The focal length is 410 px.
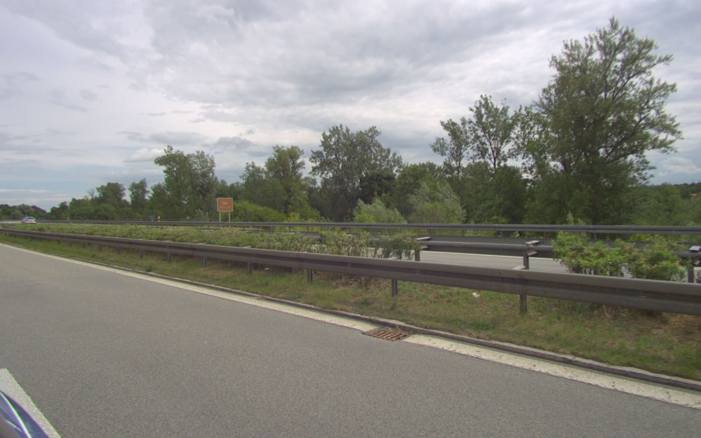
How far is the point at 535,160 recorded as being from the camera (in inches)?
1905

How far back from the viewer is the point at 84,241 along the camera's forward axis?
15915 mm

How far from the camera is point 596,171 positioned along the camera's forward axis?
1478 inches

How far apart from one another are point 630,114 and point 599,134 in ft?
9.81

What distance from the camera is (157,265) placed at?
11638 millimetres

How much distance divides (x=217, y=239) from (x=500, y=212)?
150 ft

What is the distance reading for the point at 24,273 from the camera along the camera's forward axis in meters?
11.1

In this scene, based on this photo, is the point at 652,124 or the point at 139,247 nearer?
the point at 139,247

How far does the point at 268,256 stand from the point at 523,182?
168 ft

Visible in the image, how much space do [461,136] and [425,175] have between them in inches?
655

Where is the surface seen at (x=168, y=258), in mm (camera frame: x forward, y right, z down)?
(12618, -5592, 1172)

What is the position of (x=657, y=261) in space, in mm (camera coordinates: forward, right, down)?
(5052, 3702, 496)

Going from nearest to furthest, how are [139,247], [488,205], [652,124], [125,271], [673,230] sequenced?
1. [125,271]
2. [139,247]
3. [673,230]
4. [652,124]
5. [488,205]

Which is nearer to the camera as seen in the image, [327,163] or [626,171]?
[626,171]

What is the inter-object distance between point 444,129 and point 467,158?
7416mm

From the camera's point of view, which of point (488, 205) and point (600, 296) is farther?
point (488, 205)

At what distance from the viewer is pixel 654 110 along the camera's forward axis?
3574 centimetres

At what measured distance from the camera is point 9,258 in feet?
51.1

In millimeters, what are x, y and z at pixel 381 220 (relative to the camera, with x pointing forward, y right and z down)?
(29797, 2182, 95)

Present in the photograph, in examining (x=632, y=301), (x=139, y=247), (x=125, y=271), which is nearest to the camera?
(x=632, y=301)

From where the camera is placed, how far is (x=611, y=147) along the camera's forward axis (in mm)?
40113

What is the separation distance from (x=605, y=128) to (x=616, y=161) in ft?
17.3

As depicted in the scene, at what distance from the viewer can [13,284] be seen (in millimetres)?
9241
